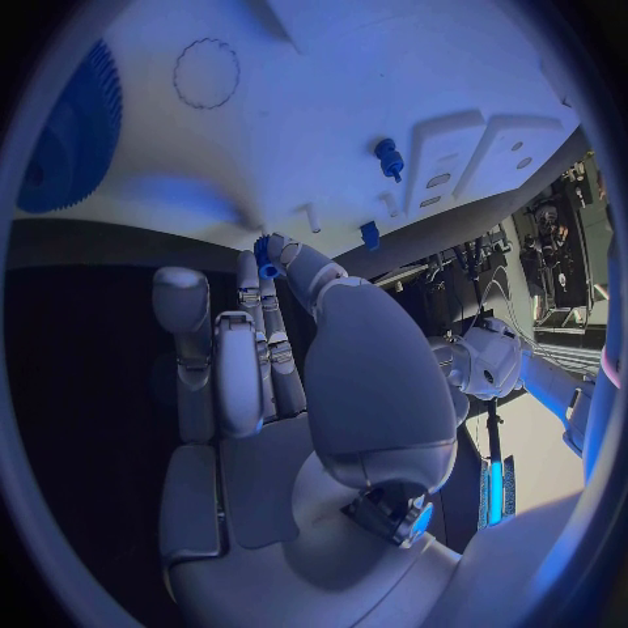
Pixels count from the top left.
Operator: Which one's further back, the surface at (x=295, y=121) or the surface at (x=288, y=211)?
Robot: The surface at (x=288, y=211).
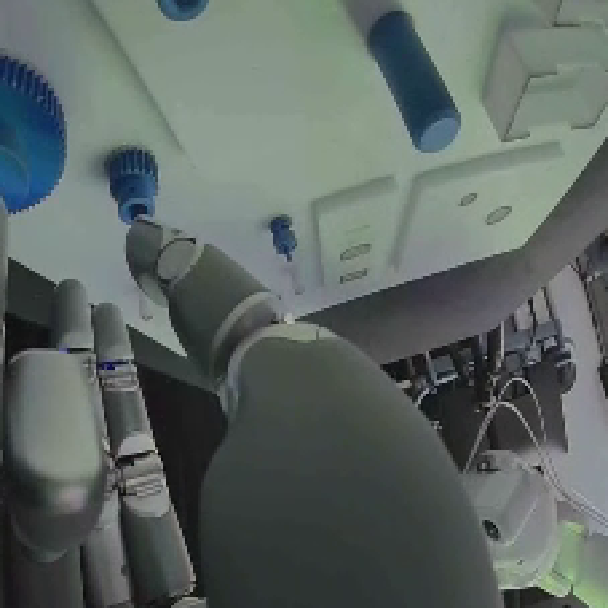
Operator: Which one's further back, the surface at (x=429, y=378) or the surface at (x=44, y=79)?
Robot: The surface at (x=429, y=378).
